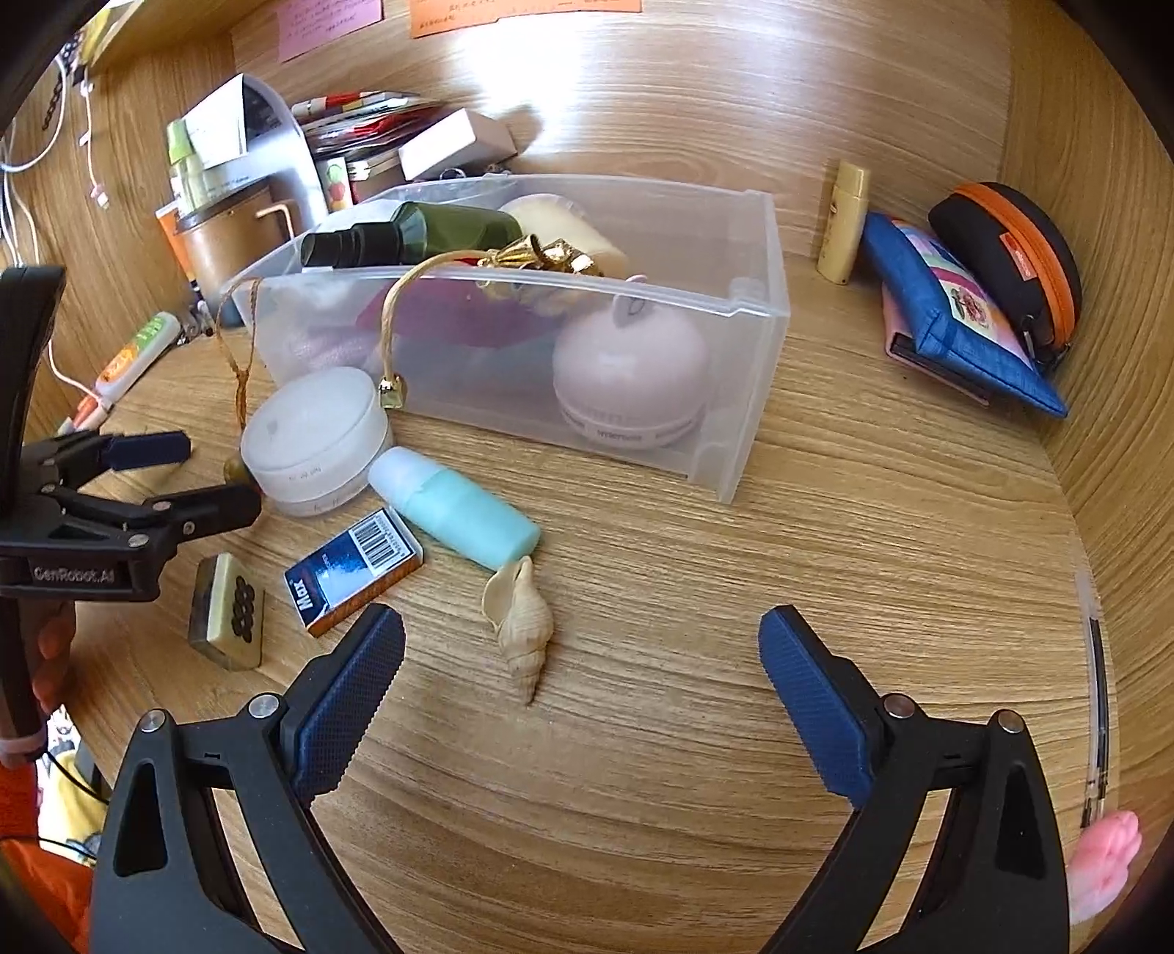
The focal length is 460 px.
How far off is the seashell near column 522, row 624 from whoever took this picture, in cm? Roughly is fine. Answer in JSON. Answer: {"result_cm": 12}
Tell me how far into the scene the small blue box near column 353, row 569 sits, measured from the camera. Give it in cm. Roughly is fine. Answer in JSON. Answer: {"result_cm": 14}
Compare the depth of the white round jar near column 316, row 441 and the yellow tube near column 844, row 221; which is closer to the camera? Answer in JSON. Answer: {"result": "white round jar"}
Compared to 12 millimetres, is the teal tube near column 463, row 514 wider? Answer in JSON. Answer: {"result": true}
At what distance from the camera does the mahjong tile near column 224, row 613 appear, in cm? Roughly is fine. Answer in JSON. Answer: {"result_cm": 11}
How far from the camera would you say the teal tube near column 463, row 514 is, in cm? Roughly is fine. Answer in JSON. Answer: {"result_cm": 14}
